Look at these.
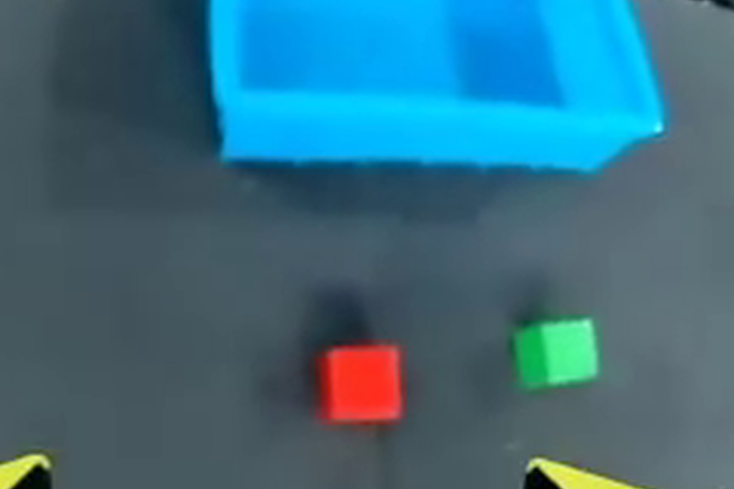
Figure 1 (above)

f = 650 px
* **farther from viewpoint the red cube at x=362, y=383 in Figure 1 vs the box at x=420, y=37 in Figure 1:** The box.
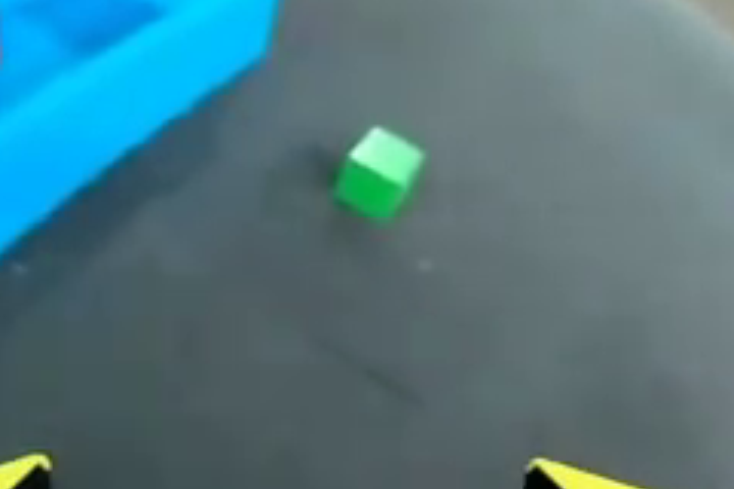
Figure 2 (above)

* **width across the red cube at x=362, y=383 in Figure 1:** 0.04 meters.
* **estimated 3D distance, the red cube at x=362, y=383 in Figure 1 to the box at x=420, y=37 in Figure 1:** 0.21 meters.
